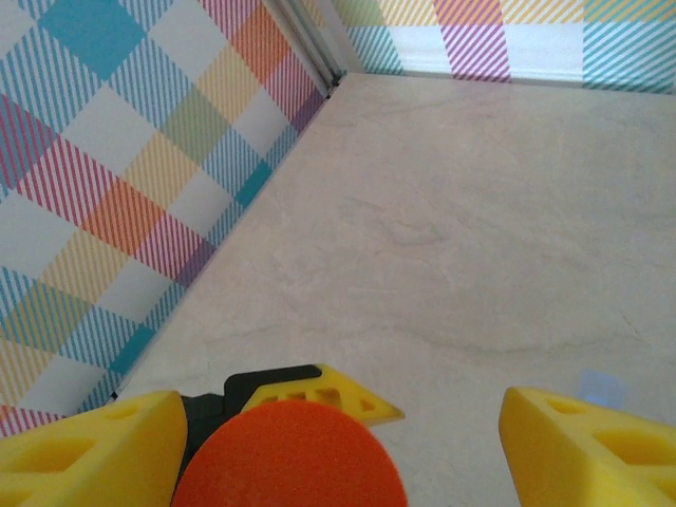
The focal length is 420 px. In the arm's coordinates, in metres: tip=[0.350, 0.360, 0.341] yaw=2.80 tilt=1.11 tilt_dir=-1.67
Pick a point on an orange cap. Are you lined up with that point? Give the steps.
Orange cap: pixel (290, 458)
Going straight down, the gripper lands at: (339, 411)
Gap right in the picture ≈ -0.009 m
Gap up in the picture ≈ -0.011 m
Picture right, in the arm's axes = (cos(yaw), sin(yaw)) = (cos(2.80), sin(2.80)) = (-0.942, 0.335)
Picture up, in the arm's axes = (-sin(yaw), cos(yaw)) = (-0.335, -0.942)
Move = gap right * picture right + gap up * picture up = -0.009 * (-0.942, 0.335) + (-0.011) * (-0.335, -0.942) = (0.012, 0.007) m
Goal = tip + move = (0.350, 0.360) + (0.012, 0.007) = (0.362, 0.367) m
Distance to move = sqrt(0.012^2 + 0.007^2) = 0.014 m
Lined up (within 0.02 m)? 0.014 < 0.02, so yes
